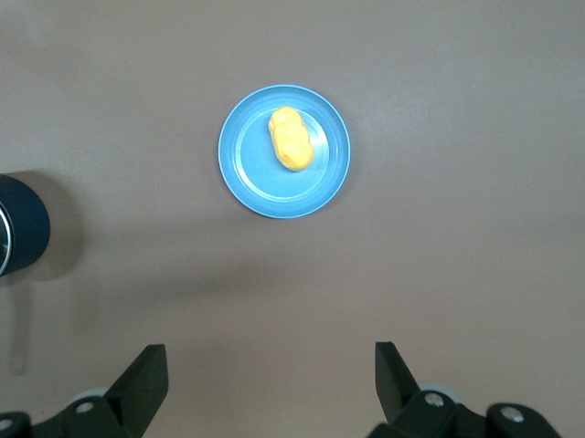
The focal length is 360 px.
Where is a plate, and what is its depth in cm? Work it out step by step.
Pixel: (277, 192)
Opposite edges: (284, 85), (284, 218)
Size in pixels = 218 - 85 = 133 px
Actual size ~ 20.0 cm
Distance = focal length * actual size / size in pixels = 360 * 20.0 / 133 = 54.1 cm
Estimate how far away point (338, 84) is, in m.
0.534
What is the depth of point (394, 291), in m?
0.580
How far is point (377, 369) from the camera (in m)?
0.143
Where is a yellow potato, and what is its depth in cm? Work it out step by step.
Pixel: (289, 134)
Opposite edges: (281, 107), (300, 170)
Size in pixels = sqrt((300 - 281)**2 + (170 - 107)**2) = 66 px
Actual size ~ 9.4 cm
Distance = focal length * actual size / size in pixels = 360 * 9.4 / 66 = 51.3 cm
